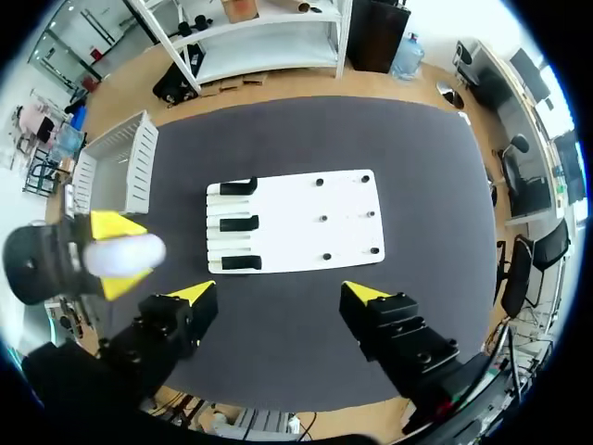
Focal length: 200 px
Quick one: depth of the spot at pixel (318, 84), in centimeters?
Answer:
The spot at pixel (318, 84) sits about 118.6 cm away.
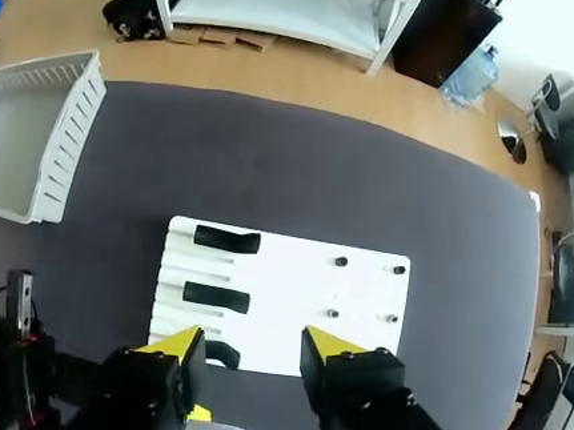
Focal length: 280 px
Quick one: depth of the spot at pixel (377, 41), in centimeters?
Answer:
The spot at pixel (377, 41) sits about 125.0 cm away.
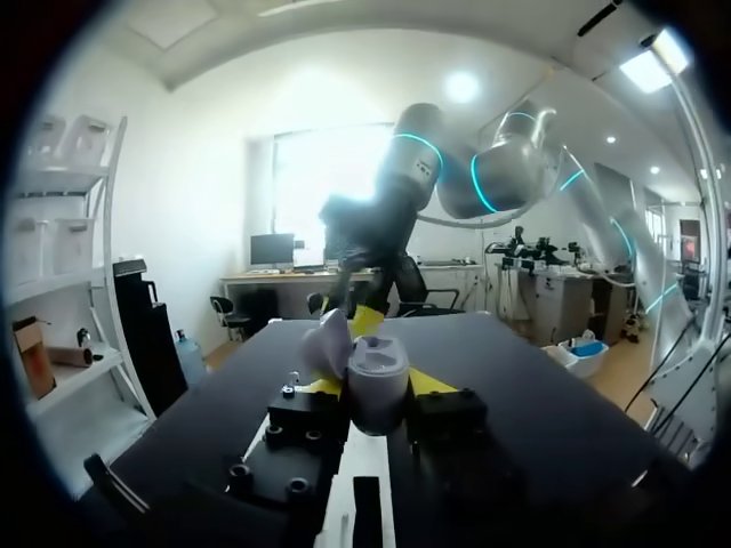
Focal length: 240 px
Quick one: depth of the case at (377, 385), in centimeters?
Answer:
The case at (377, 385) sits about 8.4 cm away.
